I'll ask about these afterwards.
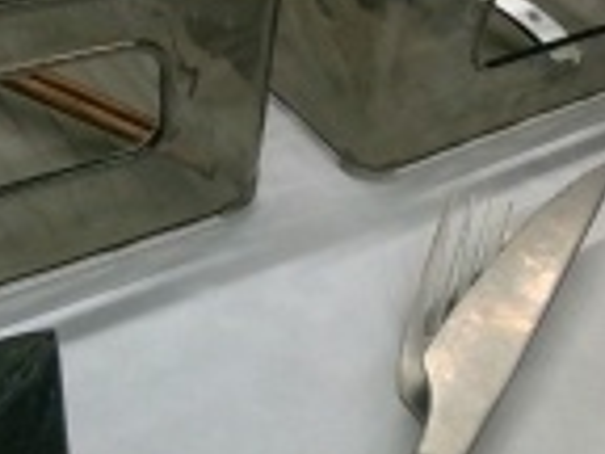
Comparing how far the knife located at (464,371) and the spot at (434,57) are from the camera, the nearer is the knife located at (464,371).
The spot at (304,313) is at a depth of 23.9 cm.
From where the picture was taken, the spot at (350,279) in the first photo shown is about 25.0 cm away.
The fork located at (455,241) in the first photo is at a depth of 26.8 cm.
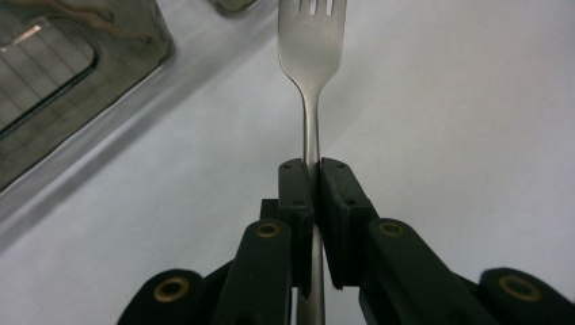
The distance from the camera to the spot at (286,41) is 9.0 cm.
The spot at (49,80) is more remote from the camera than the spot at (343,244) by 4.2 cm.
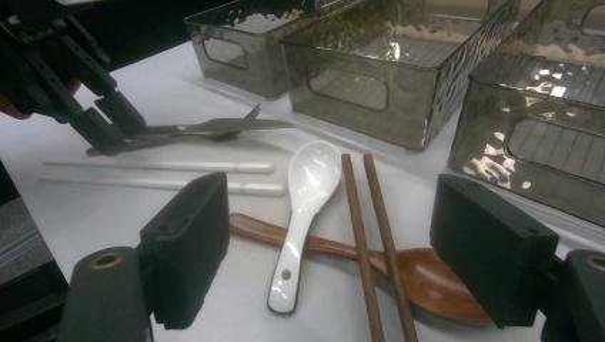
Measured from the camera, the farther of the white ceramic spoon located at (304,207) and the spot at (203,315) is the white ceramic spoon located at (304,207).
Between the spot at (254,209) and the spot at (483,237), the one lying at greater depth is the spot at (254,209).
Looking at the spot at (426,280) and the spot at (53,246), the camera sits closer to the spot at (426,280).
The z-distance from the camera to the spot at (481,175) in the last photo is 22.7 cm.
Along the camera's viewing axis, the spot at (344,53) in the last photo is 25.2 cm out.
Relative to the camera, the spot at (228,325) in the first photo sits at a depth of 23.3 cm.
